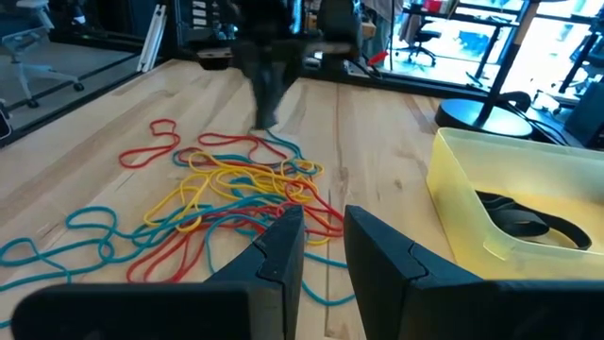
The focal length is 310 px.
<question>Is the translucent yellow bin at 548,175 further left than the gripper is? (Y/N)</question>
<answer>N.</answer>
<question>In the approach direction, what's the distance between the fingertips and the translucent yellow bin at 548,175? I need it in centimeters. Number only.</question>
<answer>25.9</answer>
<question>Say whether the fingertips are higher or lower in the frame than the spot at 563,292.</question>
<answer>Higher.</answer>
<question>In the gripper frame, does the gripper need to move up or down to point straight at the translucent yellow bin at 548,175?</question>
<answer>down</answer>
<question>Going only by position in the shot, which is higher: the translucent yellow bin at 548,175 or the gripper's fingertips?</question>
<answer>The translucent yellow bin at 548,175.</answer>
